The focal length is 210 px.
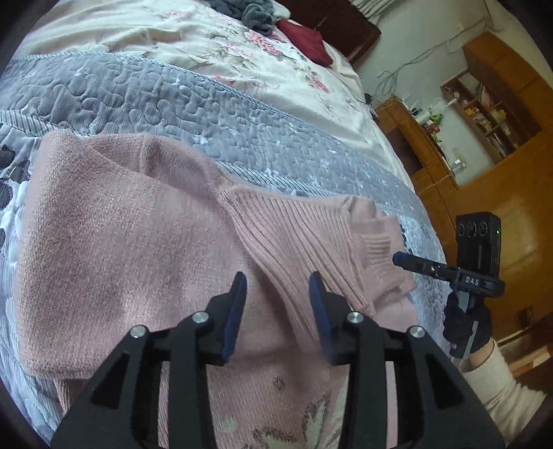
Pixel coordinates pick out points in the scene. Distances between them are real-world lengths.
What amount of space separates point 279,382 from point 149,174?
7.62 inches

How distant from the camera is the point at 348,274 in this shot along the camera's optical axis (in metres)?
0.202

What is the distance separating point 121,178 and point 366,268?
0.295 m

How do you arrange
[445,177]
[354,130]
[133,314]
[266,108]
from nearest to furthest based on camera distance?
[133,314]
[266,108]
[354,130]
[445,177]

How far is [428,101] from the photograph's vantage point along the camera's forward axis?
167.1 centimetres

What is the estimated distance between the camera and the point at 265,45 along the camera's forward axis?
0.495 metres

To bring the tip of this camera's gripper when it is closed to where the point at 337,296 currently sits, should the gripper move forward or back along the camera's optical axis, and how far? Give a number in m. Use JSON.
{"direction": "back", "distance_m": 0.035}

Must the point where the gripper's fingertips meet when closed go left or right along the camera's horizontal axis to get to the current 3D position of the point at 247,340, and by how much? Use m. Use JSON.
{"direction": "left", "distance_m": 0.021}

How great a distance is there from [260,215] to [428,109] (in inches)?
95.30

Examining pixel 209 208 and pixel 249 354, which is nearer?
pixel 249 354

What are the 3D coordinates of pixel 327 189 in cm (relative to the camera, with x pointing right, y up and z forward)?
(7.8, 6.1, 32.7)

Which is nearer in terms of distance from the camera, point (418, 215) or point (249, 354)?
point (249, 354)

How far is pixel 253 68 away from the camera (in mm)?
380

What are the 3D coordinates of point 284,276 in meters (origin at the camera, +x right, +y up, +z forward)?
(0.005, -0.038, 0.161)

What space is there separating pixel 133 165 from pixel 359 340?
0.608 feet

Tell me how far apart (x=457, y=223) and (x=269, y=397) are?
0.343 metres

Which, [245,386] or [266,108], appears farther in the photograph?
[266,108]

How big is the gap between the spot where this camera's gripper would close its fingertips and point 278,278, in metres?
0.027

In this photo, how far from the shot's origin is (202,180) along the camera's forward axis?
0.583ft

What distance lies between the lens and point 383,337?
2.54 inches

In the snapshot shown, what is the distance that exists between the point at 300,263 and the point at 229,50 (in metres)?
0.489

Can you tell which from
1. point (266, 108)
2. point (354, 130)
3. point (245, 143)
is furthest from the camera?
point (354, 130)

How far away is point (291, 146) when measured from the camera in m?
0.325

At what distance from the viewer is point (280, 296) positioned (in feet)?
0.512

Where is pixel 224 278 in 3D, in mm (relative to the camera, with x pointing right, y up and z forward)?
(-40, -38, 152)

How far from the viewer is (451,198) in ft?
4.237

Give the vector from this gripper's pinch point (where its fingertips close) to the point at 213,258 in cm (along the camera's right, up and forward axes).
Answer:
(-4.8, 1.1, 2.4)
